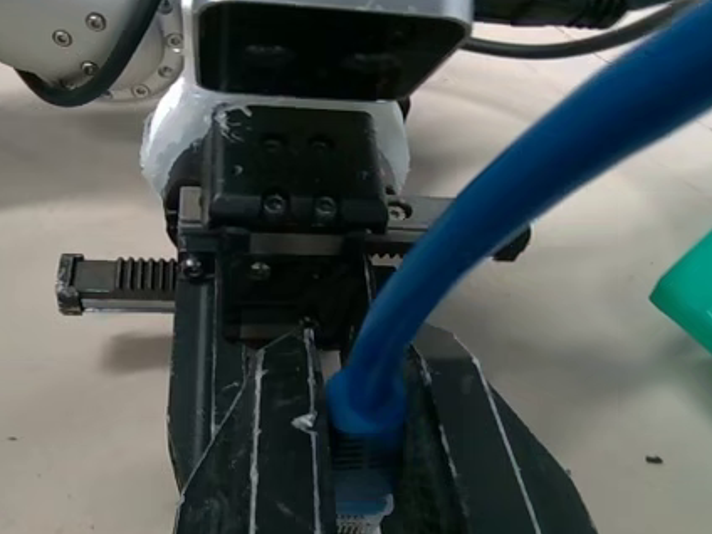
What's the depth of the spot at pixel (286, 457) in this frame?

2.6in

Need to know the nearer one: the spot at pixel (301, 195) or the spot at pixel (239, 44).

the spot at pixel (239, 44)

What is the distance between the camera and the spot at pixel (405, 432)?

3.0in

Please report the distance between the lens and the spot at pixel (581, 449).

6.0in

